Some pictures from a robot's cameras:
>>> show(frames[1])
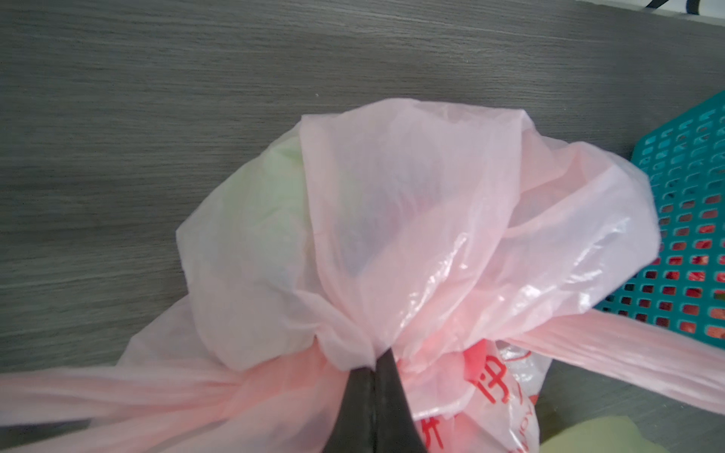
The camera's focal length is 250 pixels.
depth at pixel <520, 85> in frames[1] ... 9.1 inches
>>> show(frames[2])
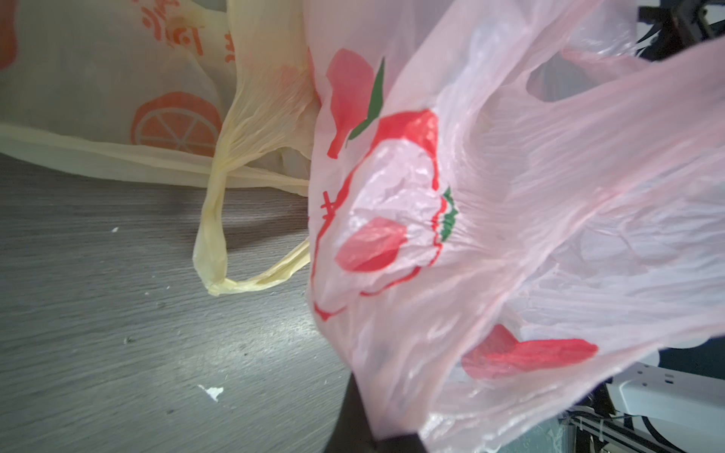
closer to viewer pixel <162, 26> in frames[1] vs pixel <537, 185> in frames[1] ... pixel <537, 185> in frames[1]
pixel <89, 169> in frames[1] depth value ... 5.8 inches
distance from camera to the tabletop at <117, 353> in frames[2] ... 6.2 inches
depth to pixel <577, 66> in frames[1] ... 9.9 inches
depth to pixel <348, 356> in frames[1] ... 3.2 inches
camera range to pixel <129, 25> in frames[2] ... 6.2 inches
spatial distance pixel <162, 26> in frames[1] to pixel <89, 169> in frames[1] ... 3.8 inches
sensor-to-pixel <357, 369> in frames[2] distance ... 3.1 inches
